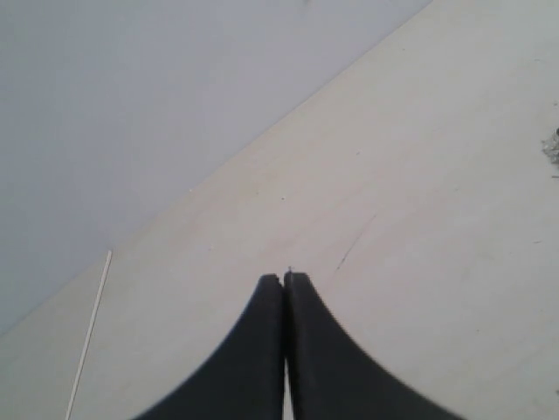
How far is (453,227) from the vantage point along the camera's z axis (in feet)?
1.089

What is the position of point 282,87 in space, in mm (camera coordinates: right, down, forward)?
(7, -157, 657)

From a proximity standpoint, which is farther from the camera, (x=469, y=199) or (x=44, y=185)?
(x=44, y=185)

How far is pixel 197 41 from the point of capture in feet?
1.950

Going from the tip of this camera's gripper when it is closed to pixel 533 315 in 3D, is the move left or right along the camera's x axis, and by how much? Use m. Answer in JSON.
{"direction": "right", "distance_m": 0.148}

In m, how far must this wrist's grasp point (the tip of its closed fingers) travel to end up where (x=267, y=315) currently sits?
0.029

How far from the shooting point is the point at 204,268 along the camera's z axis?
1.685ft

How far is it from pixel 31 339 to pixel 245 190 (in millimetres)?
428

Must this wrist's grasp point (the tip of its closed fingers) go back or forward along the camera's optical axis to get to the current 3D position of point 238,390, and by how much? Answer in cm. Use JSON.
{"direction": "back", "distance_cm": 5.3}

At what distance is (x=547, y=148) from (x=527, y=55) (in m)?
0.138

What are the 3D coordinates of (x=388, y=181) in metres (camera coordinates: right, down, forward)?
(0.107, -0.009, 0.417)

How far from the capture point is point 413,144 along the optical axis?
0.432 metres

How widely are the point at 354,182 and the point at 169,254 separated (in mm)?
292

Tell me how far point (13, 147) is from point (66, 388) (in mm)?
333

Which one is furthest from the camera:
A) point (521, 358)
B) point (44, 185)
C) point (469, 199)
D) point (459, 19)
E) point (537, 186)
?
point (44, 185)

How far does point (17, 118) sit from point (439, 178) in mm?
547

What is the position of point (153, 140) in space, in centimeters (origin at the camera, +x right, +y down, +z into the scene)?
(-18.9, -7.6, 65.2)

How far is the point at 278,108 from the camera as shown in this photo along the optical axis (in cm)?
67.3

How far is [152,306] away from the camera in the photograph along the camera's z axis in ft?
1.730

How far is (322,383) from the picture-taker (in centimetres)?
6.7

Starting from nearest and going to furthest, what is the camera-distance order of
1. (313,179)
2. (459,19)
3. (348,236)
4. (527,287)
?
(527,287) → (348,236) → (313,179) → (459,19)

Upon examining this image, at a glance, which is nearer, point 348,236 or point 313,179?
point 348,236

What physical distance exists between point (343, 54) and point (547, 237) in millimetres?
447

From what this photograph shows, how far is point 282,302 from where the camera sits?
0.098 meters

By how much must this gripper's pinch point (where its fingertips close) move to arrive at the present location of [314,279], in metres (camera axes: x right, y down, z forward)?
(0.031, 0.048, 0.267)

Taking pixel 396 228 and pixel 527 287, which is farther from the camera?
pixel 396 228

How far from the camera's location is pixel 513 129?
0.365m
